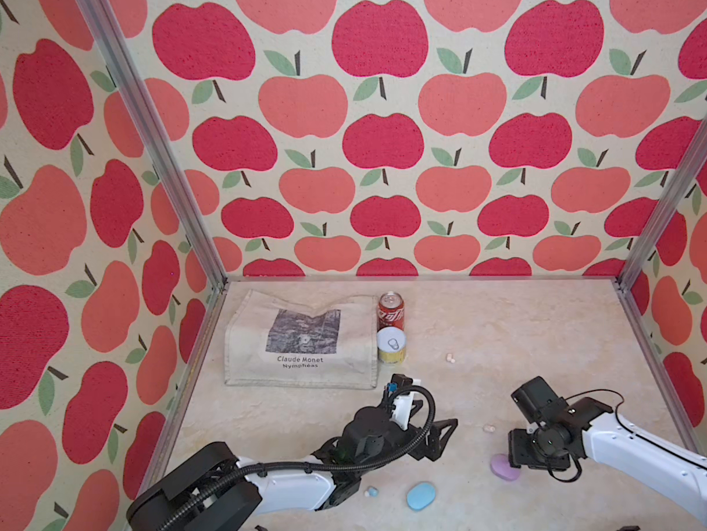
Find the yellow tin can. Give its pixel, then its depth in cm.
(391, 341), 102.4 cm
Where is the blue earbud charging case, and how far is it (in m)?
(421, 495), 0.836 m
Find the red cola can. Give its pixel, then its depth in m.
(392, 305), 1.043 m
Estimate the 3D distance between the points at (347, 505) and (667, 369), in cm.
86.1
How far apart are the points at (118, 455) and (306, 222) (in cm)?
68.2
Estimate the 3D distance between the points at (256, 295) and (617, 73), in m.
0.977
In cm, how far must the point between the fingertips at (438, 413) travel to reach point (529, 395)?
19.3
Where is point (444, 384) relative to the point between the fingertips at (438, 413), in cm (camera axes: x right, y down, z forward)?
3.3, -2.6, 19.3
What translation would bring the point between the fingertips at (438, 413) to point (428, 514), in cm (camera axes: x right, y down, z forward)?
-1.8, 19.7, -0.3
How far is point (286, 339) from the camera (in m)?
1.005
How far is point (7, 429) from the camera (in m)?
0.597
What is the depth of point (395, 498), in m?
0.848
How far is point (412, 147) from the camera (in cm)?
99.4
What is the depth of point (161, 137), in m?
0.950
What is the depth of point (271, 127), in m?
0.952
